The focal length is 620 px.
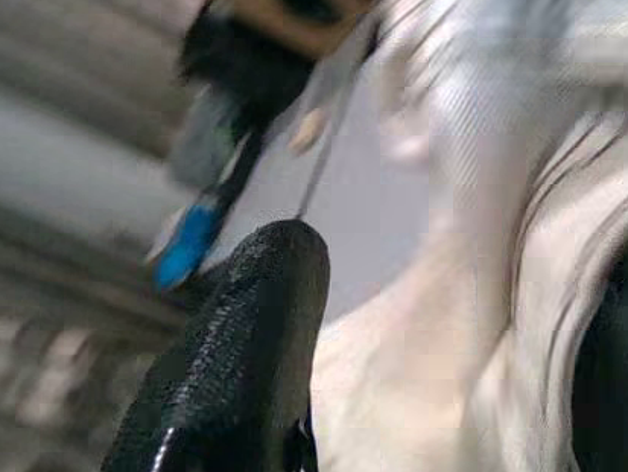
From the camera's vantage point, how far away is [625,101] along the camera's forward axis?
0.260ft

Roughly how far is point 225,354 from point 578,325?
0.129 feet

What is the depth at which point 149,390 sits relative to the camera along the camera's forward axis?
0.067 meters

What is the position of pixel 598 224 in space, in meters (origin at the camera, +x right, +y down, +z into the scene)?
(0.034, -0.001, 0.071)

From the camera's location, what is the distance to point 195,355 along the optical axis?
67mm

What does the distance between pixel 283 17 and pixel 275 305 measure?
975mm

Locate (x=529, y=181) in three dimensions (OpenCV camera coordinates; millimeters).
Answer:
(31, -8, 87)

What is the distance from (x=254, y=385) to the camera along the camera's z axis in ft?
0.209

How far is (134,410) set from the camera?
6.7 cm

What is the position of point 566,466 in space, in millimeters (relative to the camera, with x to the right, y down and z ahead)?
(30, 28, 72)

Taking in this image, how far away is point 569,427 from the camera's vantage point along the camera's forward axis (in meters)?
0.070

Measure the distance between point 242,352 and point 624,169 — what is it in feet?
0.172

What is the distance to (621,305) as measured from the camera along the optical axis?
6.6 centimetres

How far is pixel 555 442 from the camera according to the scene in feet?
0.237

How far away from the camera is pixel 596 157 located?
0.080 meters
